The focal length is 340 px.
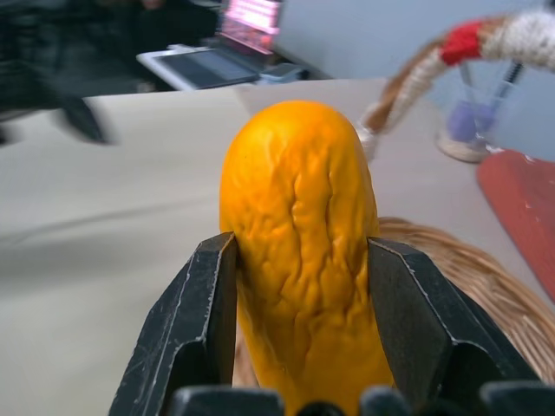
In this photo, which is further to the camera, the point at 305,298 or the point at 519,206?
the point at 519,206

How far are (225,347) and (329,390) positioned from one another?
4.0 cm

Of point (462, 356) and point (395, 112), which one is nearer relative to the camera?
point (462, 356)

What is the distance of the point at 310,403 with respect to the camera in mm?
58

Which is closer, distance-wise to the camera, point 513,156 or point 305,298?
point 305,298

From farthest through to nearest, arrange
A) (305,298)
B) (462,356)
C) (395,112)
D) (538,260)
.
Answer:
(538,260)
(395,112)
(305,298)
(462,356)

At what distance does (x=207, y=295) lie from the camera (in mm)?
66

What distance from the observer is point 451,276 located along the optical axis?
0.27m

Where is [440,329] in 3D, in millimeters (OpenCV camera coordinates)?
(30, 22, 62)

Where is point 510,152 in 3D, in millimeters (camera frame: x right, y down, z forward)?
(330, -76, 476)

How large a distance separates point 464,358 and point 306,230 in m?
0.04

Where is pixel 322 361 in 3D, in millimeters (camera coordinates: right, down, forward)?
(13, 42, 93)

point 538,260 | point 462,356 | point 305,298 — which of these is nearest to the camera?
point 462,356

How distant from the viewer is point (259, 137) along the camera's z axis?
91mm

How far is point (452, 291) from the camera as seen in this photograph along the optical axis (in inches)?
2.70

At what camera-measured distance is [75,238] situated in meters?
0.32

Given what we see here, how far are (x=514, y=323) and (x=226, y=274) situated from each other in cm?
24.1

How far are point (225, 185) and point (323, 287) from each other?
0.128 ft

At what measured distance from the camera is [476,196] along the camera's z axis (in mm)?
473

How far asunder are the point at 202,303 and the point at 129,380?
0.02m

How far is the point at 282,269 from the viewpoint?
0.09 m

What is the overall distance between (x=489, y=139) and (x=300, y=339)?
1.812 feet

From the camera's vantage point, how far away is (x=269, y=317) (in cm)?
9.3
